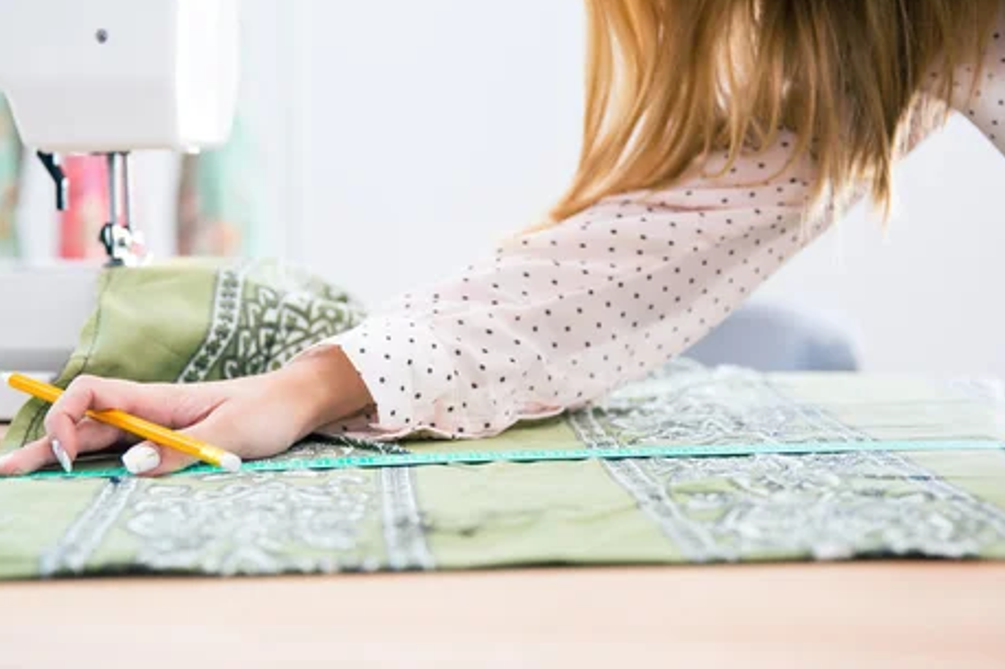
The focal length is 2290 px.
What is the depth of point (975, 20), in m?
1.49
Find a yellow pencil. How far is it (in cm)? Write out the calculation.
Location: (134, 426)
Edges: (7, 378), (240, 466)
Size in the image = sqrt((240 - 7)^2 + (466 - 378)^2) = 249 px
Real size: about 13.6 cm
Depth = focal length * real size / size in the image = 2290 * 13.6 / 249 = 125.1 cm
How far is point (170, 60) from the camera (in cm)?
151.4
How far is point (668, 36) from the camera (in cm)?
154.7
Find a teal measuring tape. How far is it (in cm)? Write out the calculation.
Location: (545, 457)
Edges: (27, 474), (1001, 448)
Size in the image = sqrt((1001 - 27)^2 + (474 - 448)^2) = 974 px
Real size: about 53.8 cm
Depth = focal length * real size / size in the image = 2290 * 53.8 / 974 = 126.5 cm
